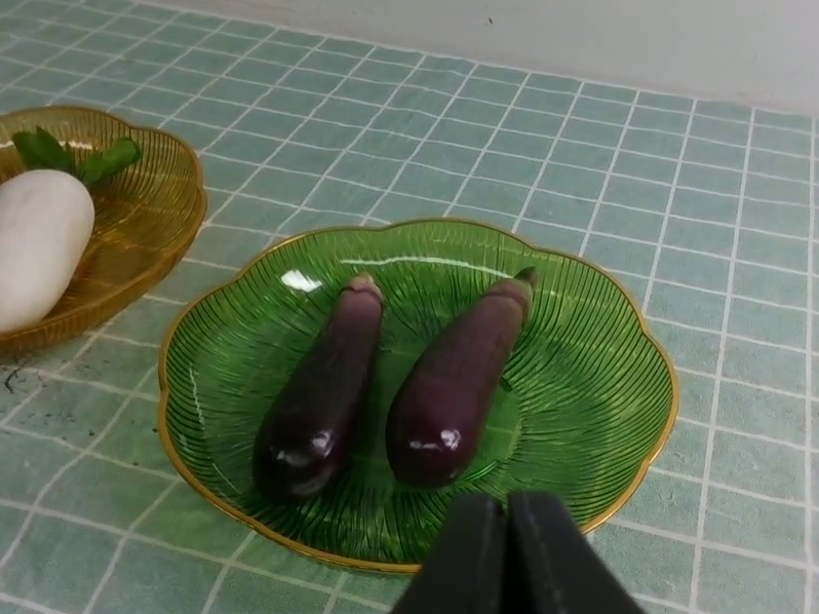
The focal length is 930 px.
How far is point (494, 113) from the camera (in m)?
0.76
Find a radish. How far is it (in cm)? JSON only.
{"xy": [29, 232], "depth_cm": 51.3}
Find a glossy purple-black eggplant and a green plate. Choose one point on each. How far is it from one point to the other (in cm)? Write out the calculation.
Glossy purple-black eggplant: pixel (312, 419), depth ≈ 42.3 cm
Green plate: pixel (585, 404), depth ≈ 49.4 cm
Offset across the image ≈ 13.3 cm
Depth offset = 49.4 − 42.3 = 7.1 cm
Straight-line distance = √(offset across the image² + depth offset²) = √(13.3² + 7.1²) = 15.1 cm
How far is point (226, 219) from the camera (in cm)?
62.4
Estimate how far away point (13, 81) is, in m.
0.77
